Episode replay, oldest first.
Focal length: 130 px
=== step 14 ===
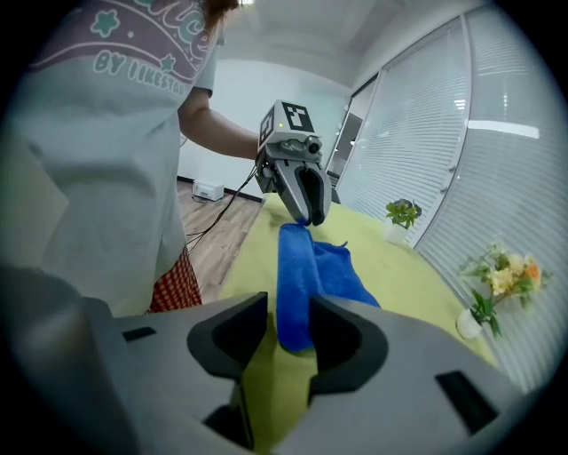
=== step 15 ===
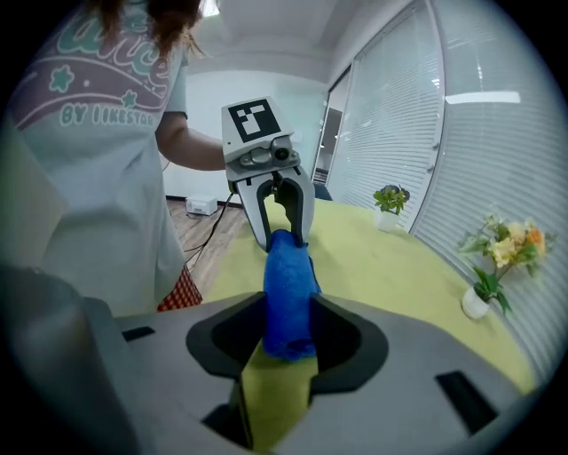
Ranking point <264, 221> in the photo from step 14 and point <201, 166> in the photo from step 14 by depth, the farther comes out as point <201, 166> in the photo from step 14.
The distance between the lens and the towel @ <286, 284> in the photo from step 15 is 4.5 inches.
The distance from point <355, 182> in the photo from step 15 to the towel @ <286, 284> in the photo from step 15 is 40.8 inches.
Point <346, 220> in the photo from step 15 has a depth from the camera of 16.7 inches.
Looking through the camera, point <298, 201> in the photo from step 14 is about 6.8 inches away.
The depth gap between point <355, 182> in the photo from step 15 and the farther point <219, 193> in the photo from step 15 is 56.5 inches.
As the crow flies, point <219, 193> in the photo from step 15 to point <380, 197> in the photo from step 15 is 101.6 inches.
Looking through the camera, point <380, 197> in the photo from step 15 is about 15.9 inches away.
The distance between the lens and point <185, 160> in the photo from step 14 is 84.3 inches.
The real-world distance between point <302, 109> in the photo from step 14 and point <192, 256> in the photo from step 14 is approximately 51.8 inches.
